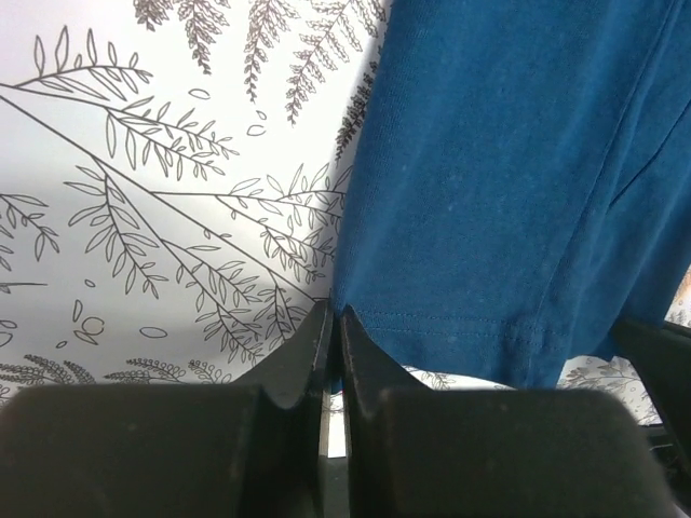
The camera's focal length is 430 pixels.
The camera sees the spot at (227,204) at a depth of 121 mm.
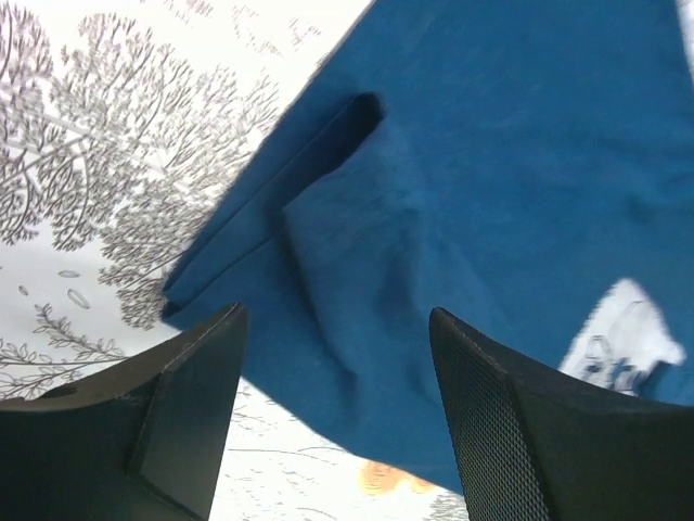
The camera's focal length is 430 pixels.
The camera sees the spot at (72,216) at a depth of 142 mm.
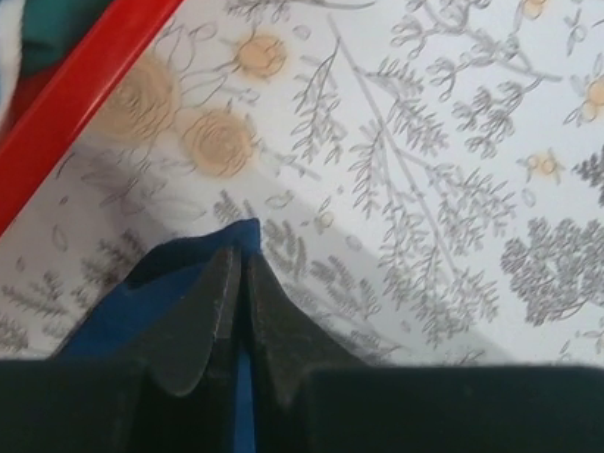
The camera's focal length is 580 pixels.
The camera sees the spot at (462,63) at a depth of 259 mm.
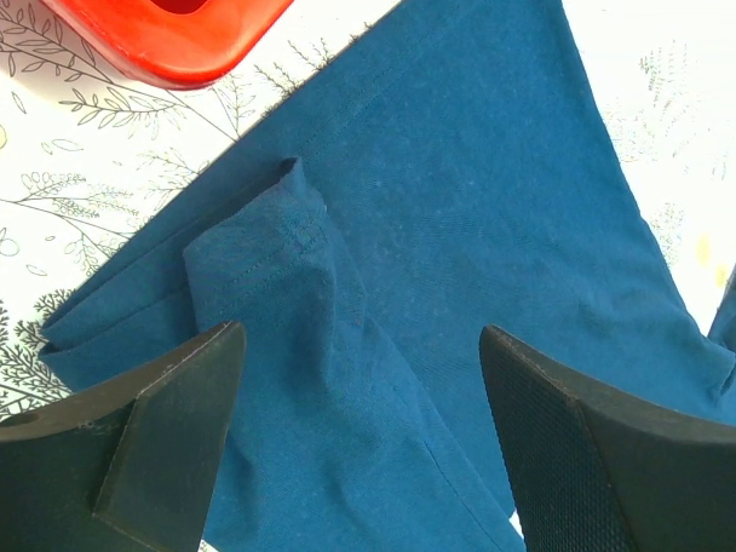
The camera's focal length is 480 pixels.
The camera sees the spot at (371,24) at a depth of 219 mm.
